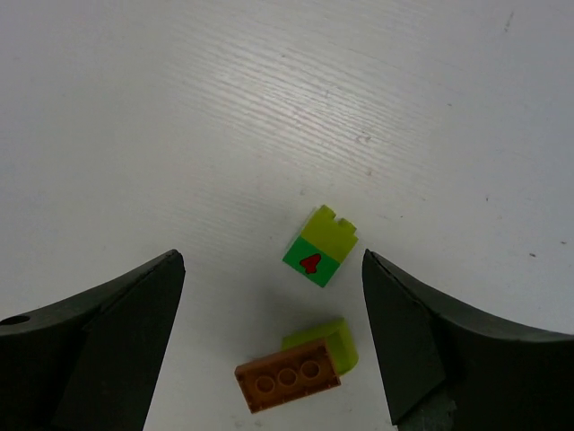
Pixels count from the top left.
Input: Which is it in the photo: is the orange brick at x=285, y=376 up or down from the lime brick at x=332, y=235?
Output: down
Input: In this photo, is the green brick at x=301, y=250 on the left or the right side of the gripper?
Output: right
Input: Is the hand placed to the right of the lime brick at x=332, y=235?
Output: No.
